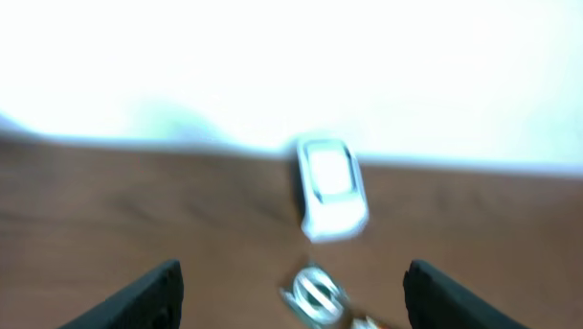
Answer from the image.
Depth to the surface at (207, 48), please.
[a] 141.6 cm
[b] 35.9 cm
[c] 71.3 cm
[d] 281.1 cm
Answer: b
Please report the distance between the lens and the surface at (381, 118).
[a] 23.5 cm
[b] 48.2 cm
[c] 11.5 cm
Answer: b
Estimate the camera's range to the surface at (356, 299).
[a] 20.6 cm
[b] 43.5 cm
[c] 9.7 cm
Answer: b
